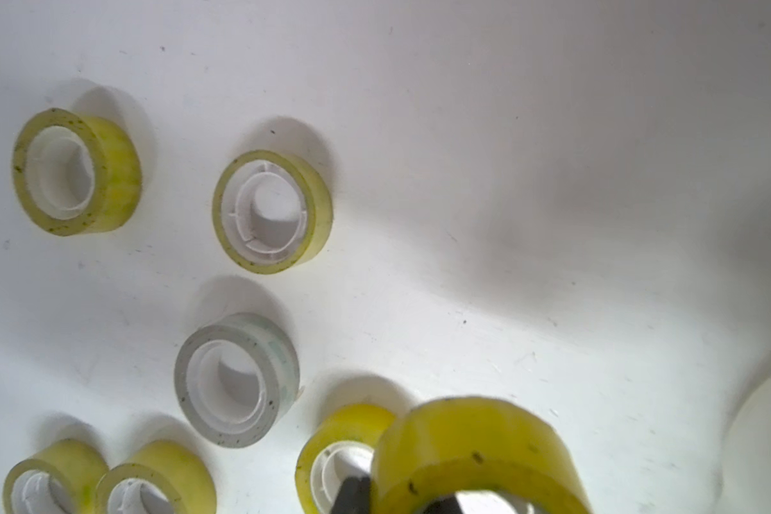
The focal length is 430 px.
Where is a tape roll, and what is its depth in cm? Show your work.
Pixel: (74, 195)
Edge pixels: (13, 172), (140, 172)
Size in the image = 140 - 13 = 127 px
Physical size ≈ 5.1 cm
Distance = focal length × physical size / size in the image = 430 × 5.1 / 127 = 17.3 cm
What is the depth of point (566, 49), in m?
0.144
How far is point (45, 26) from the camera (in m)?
0.184
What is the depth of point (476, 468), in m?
0.074
